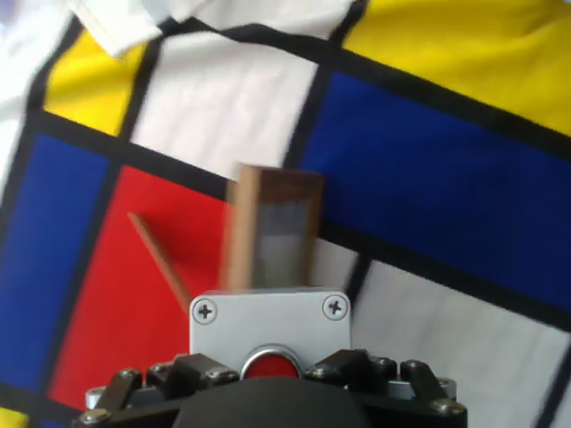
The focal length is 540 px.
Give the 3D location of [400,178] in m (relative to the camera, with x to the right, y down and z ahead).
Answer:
(0.088, -0.027, 0.414)

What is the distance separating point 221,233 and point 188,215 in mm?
30

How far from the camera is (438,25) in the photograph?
403 millimetres

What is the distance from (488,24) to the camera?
15.81 inches

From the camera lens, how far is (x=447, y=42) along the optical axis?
406mm

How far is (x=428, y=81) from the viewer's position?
40.8cm

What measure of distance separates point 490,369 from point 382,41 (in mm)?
268

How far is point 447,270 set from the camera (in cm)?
42.0

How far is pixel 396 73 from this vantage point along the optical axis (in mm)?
408

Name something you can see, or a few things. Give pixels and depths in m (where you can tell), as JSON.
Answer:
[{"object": "small grey box", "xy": [271, 320]}, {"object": "wooden board", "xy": [276, 226]}, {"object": "slim stick", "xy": [161, 257], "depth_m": 0.421}]

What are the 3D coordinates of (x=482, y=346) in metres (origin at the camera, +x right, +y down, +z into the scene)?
(0.154, 0.104, 0.424)

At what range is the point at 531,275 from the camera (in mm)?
419

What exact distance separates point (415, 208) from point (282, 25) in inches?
6.79

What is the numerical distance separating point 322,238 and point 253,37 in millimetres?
162

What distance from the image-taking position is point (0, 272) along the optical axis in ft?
1.39
